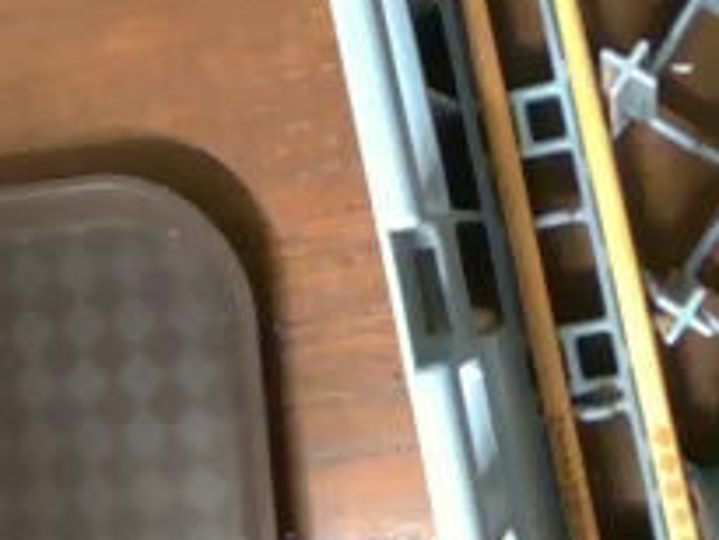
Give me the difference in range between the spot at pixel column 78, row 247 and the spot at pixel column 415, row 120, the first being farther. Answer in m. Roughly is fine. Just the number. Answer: 0.11
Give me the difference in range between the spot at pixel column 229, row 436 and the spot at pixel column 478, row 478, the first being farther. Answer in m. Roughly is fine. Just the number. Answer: 0.11
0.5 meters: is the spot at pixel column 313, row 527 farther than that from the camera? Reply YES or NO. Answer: NO
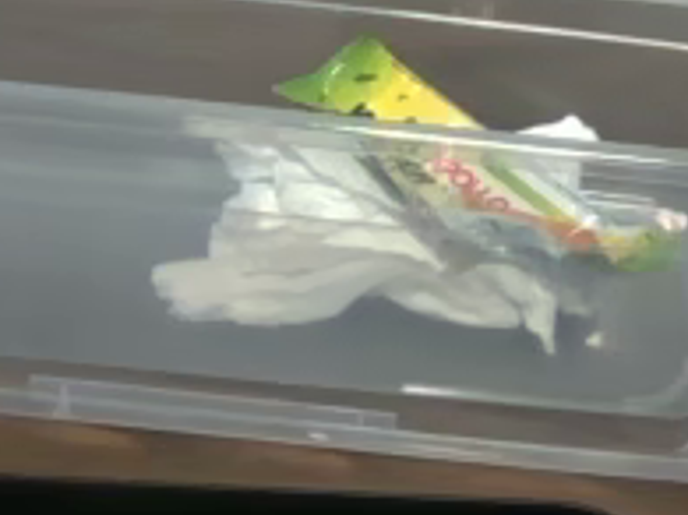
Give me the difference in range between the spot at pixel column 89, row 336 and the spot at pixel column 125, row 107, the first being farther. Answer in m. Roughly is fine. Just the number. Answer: 0.06
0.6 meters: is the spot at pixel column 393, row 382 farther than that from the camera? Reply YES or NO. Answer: NO
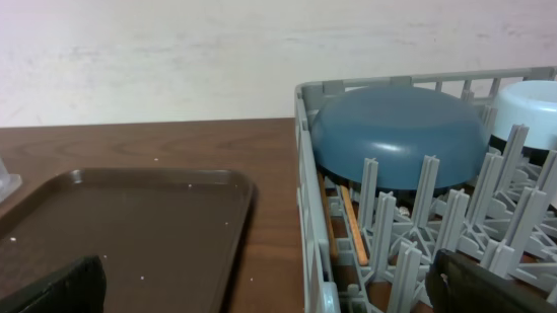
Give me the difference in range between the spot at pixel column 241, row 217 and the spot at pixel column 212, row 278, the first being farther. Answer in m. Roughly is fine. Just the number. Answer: 0.06
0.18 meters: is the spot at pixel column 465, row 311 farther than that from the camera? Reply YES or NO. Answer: NO
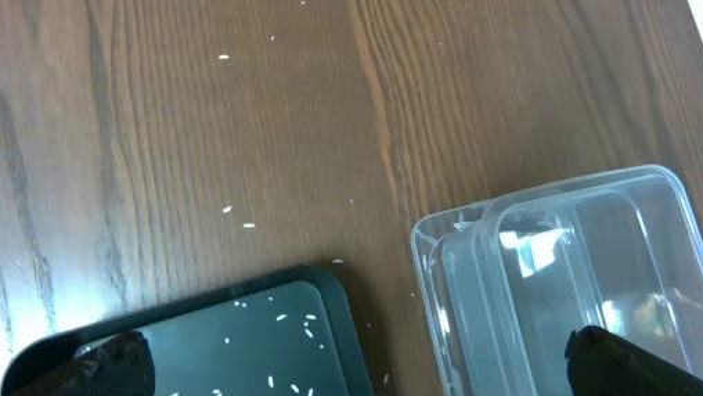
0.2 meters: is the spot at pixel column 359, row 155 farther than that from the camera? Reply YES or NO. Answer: YES
